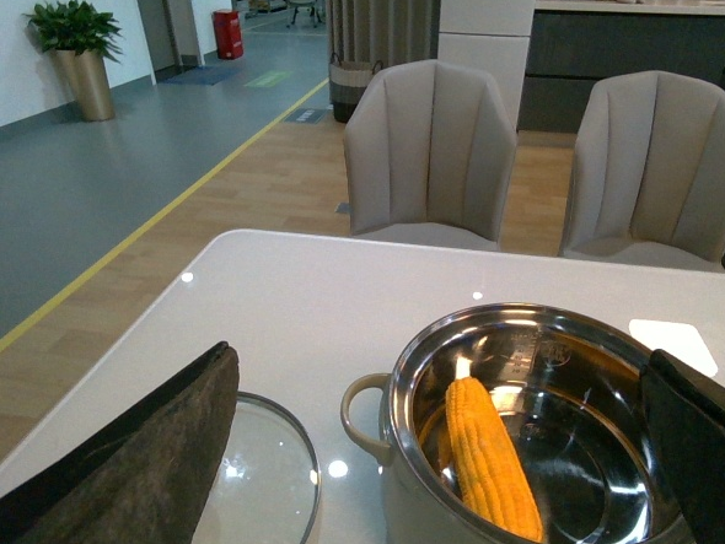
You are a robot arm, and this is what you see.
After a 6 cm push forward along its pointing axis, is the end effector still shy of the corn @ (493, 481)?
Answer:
Yes
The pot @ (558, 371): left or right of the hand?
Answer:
Right
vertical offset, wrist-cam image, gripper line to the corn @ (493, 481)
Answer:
24.7 cm down
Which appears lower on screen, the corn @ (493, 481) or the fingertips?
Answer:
The corn @ (493, 481)
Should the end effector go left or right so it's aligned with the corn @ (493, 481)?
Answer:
Right
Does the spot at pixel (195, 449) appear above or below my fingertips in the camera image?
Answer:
Below
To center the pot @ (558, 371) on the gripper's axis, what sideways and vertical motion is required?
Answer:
14.3 cm right / 24.3 cm down
